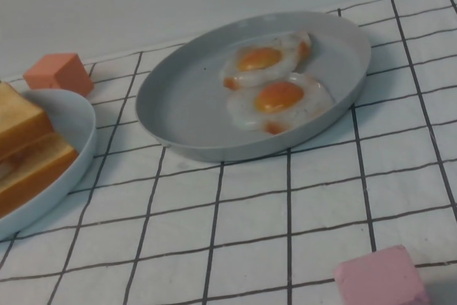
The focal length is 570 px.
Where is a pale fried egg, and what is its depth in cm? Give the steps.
Location: (275, 107)
Endpoints: (232, 120), (326, 89)
Span in the image = √((326 − 232)² + (120 − 89)²) = 99 px
True span ≈ 7.4 cm
Depth = focal length × true span ÷ span in the image = 570 × 7.4 ÷ 99 = 42.6 cm
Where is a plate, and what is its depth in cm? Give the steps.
Location: (184, 118)
Endpoints: (141, 125), (370, 48)
Span in the image = √((370 − 141)² + (125 − 48)²) = 242 px
True span ≈ 18.3 cm
Depth = focal length × true span ÷ span in the image = 570 × 18.3 ÷ 242 = 43.1 cm
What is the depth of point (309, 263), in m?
0.323
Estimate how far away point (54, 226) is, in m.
0.396
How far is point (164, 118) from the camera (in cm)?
45.5
